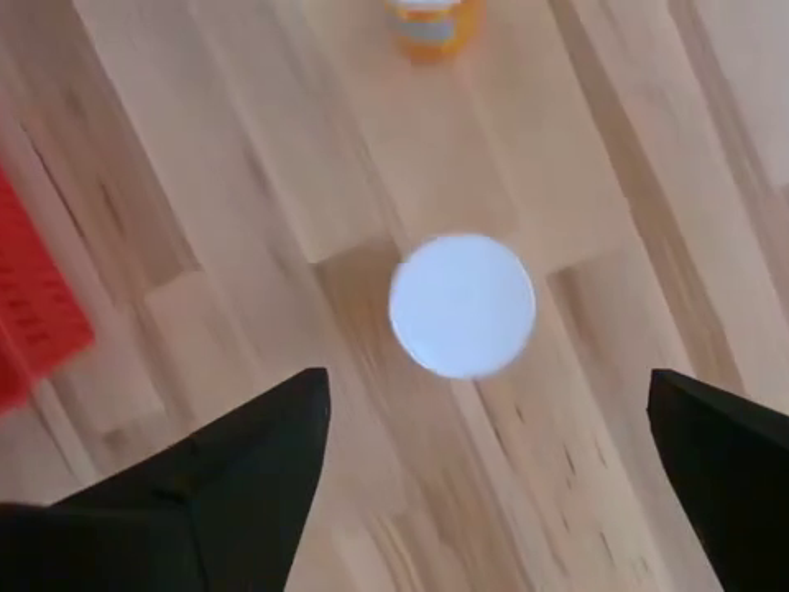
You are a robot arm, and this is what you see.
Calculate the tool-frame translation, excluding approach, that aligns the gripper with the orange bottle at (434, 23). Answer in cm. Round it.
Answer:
1 cm left; 8 cm up.
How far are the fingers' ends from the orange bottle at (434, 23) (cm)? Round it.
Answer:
13 cm.
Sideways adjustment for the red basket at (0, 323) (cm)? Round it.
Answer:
16 cm left.
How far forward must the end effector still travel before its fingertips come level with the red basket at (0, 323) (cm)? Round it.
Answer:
7 cm.
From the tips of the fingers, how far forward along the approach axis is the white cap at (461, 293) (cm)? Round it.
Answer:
6 cm.
